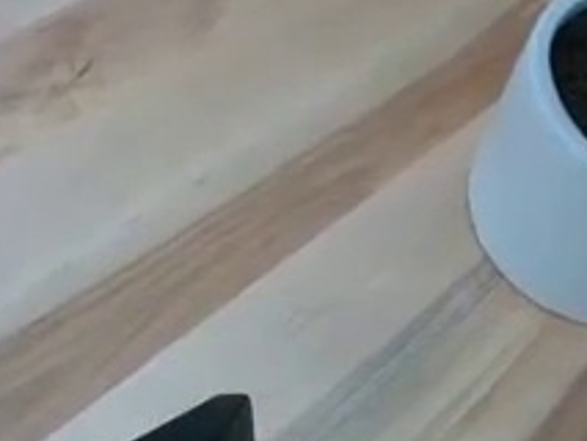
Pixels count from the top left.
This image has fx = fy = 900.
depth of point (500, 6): 36.3 cm
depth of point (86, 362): 27.1 cm
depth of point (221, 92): 32.6 cm
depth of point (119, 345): 27.4 cm
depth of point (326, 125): 32.3 cm
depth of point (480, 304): 29.2 cm
